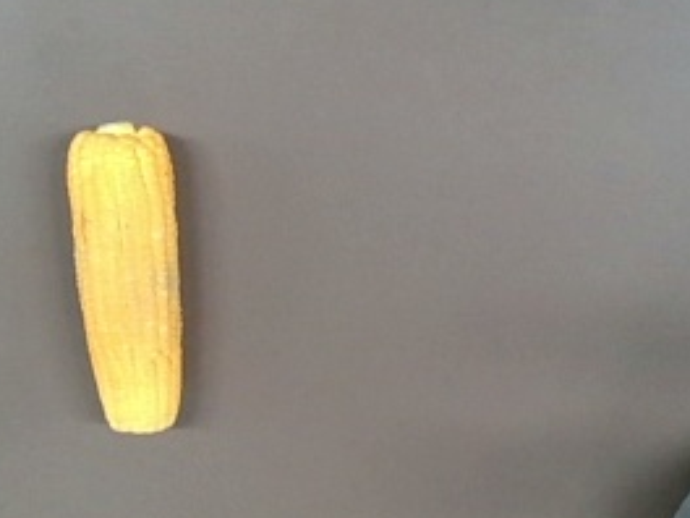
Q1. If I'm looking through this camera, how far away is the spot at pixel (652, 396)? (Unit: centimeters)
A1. 55.5 centimeters

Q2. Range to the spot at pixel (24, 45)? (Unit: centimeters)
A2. 50.5 centimeters

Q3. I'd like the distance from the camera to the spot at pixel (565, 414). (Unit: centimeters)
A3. 55.5 centimeters

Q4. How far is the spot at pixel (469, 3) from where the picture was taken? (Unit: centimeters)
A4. 51.3 centimeters

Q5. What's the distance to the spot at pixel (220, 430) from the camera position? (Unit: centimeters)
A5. 54.6 centimeters

